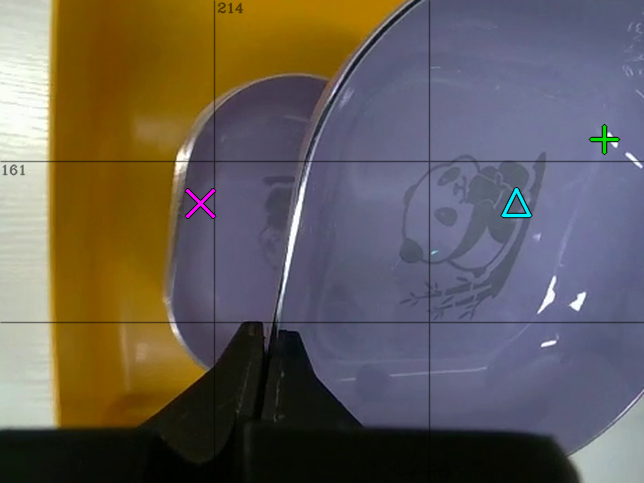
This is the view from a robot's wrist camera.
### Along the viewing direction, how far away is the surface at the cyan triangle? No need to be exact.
about 205 mm

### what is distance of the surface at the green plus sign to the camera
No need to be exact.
about 204 mm

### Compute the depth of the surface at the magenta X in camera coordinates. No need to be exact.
about 253 mm

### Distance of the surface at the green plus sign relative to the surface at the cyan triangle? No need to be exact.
about 38 mm

